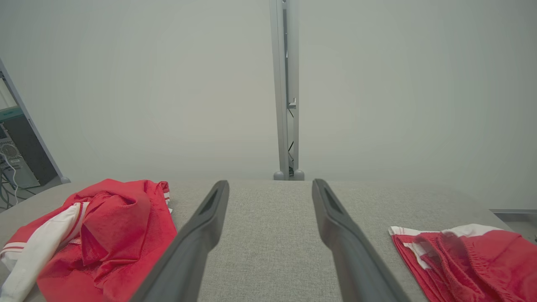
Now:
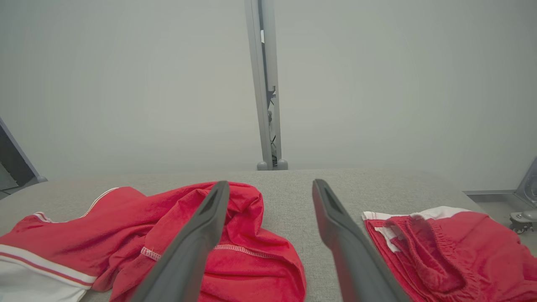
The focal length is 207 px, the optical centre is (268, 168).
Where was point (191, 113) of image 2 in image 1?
[213, 122]
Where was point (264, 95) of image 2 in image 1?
[284, 104]
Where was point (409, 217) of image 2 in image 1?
[441, 234]
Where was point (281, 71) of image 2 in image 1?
[302, 83]
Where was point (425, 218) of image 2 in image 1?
[458, 235]
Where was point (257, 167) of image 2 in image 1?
[274, 177]
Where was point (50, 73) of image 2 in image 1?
[81, 80]
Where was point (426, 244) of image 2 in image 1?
[459, 262]
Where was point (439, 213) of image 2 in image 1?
[470, 231]
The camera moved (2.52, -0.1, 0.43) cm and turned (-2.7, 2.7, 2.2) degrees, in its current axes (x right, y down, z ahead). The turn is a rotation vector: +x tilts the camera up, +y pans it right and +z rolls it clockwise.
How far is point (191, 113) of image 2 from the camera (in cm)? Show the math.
Match in image 1: (213, 122)
Lens distortion: small
Without the rotation = (213, 122) rotated by (2.7, -2.7, -2.2) degrees = (200, 113)
Disparity in x = 200 - 191 = 9 px, too small to triangulate
Estimated depth ~ 69.8 cm
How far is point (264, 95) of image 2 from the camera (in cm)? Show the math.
Match in image 1: (284, 104)
Lens distortion: small
Without the rotation = (284, 104) rotated by (2.7, -2.7, -2.2) degrees = (272, 93)
Disparity in x = 272 - 264 = 8 px, too small to triangulate
Estimated depth ~ 66.4 cm
